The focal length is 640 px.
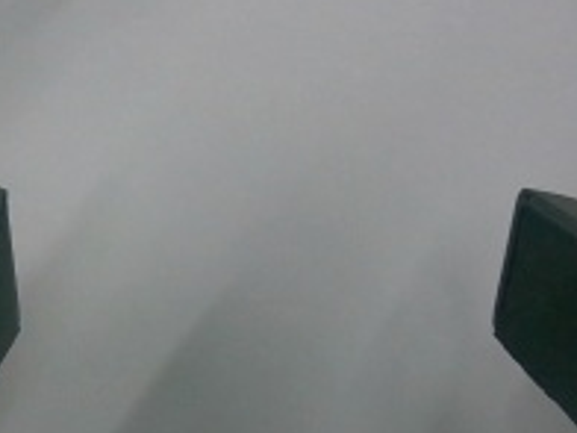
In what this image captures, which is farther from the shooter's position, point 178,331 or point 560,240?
point 178,331

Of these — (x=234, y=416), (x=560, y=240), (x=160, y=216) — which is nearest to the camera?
(x=560, y=240)

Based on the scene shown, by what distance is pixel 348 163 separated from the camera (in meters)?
0.146

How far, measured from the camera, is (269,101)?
0.510 ft

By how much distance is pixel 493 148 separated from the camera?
5.78 inches

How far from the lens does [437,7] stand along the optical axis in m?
0.170

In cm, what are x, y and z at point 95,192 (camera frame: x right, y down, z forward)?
(-4.5, -0.5, 14.3)

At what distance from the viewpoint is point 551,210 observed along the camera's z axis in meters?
0.091

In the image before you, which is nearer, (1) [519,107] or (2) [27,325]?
(2) [27,325]

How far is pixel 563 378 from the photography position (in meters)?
0.087

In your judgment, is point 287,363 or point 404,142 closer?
point 287,363

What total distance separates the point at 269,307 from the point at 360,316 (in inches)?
0.70

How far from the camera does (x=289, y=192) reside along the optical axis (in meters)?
0.142

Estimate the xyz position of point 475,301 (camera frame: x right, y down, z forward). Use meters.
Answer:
(0.036, 0.017, 0.128)

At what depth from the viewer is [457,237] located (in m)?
0.135

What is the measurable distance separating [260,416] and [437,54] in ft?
0.321

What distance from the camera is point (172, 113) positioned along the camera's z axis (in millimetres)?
155

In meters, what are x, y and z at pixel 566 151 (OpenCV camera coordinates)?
(0.059, -0.014, 0.146)

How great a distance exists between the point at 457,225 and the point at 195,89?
2.77 inches

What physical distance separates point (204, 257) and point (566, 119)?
0.086 meters

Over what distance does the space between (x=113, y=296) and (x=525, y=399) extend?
0.081m

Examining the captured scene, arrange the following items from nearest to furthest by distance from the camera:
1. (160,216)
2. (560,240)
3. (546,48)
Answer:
1. (560,240)
2. (160,216)
3. (546,48)
